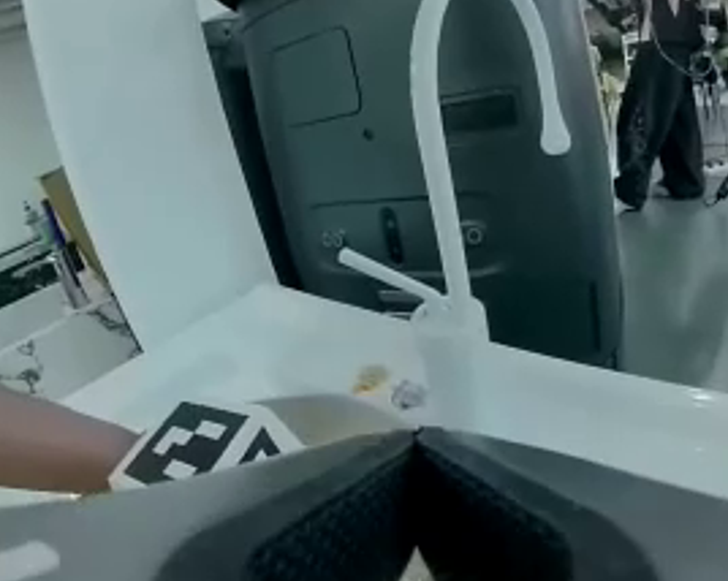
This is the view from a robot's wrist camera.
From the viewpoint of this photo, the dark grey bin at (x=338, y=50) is 49.3cm away.
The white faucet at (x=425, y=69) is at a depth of 20.6cm.
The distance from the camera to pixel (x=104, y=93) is 48.9cm.
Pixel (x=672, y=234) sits 155.6cm from the camera.
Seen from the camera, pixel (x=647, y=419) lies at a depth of 26.5cm.
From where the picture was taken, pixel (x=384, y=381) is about 42.4cm away.
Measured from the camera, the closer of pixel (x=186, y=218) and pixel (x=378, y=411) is pixel (x=378, y=411).
